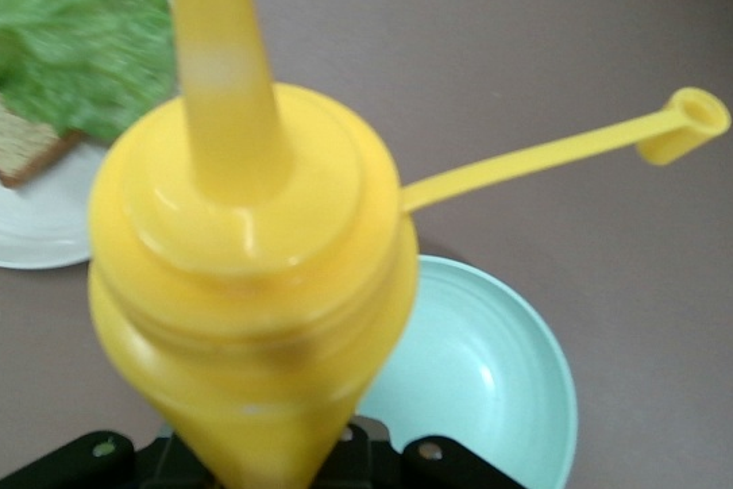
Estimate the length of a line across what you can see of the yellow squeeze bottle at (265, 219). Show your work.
True size: about 4.8 cm
Opposite edges: (99, 175), (416, 259)
Size in the image = sqrt((416 - 99)^2 + (259 - 175)^2) = 328 px
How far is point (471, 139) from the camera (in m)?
0.326
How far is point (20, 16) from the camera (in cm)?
25.9
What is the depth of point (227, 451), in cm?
8.6
